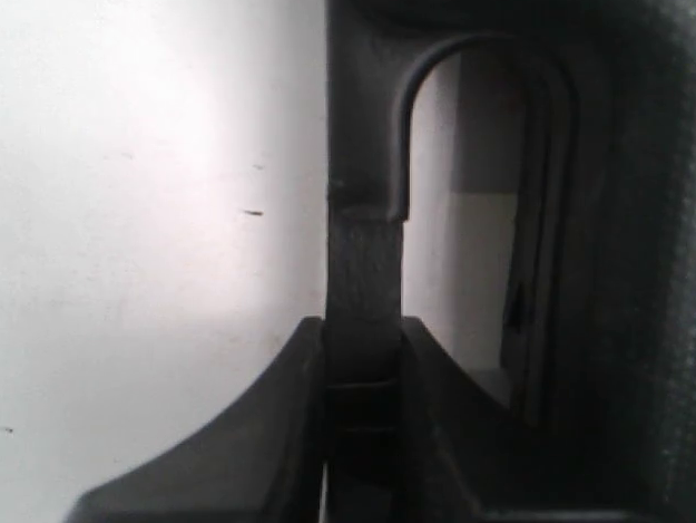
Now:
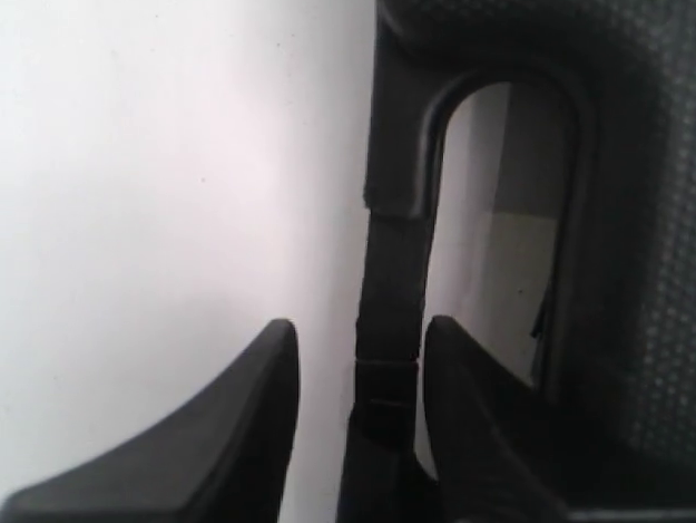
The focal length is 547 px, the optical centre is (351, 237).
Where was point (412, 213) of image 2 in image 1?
moved
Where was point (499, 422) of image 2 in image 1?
on the gripper
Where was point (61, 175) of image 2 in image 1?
out of view
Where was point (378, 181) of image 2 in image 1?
moved
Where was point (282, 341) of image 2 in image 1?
on the gripper
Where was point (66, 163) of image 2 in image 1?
out of view
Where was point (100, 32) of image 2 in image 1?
out of view
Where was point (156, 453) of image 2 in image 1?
on the gripper
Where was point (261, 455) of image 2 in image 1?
on the gripper
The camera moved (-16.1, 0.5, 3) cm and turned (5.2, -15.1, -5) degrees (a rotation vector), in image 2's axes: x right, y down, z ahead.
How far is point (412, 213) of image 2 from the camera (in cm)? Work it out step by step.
Same point in image 1: it moved, so can't triangulate
Depth by eye ≈ 10.5 cm
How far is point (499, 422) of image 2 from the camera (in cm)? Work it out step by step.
Same point in image 1: it moves with the camera, so can't triangulate
Depth by eye ≈ 7.4 cm
